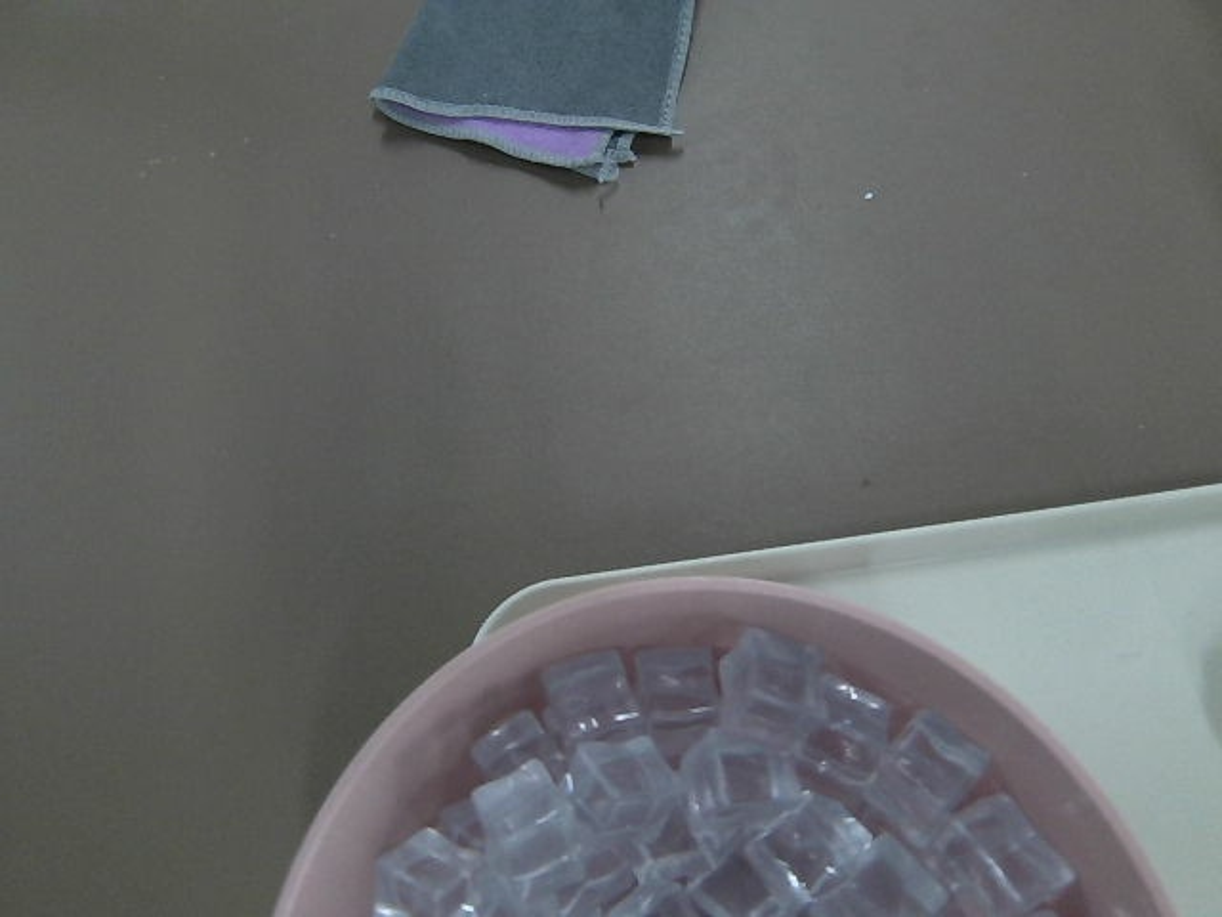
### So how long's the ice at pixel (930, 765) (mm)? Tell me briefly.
Tip to tip, the ice at pixel (930, 765) measures about 30 millimetres.

